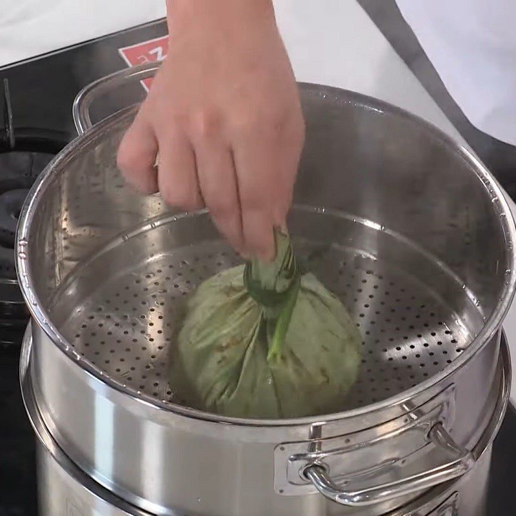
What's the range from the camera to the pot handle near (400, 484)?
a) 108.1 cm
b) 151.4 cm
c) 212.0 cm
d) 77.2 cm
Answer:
d
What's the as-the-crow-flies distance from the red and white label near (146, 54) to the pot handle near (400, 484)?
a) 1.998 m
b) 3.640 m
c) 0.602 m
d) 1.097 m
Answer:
c
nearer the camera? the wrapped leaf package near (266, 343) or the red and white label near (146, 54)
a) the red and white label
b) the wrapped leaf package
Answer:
b
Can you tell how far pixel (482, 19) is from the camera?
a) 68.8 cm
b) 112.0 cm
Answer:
b
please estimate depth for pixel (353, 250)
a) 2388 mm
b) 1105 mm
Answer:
b
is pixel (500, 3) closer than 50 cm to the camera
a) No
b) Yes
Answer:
a
